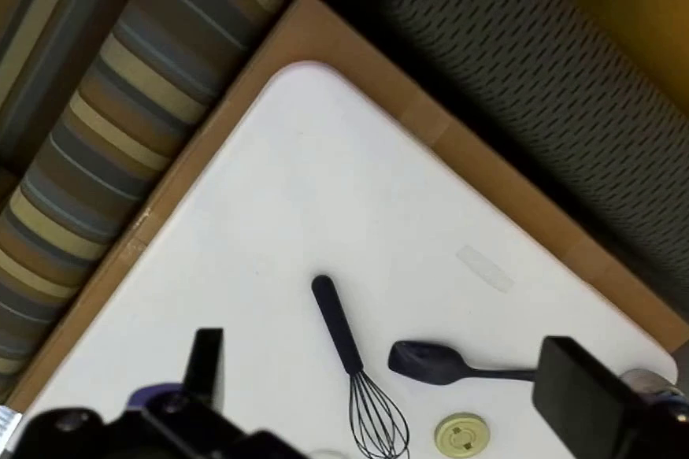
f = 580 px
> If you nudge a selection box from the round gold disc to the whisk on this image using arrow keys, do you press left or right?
left
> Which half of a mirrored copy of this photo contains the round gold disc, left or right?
left
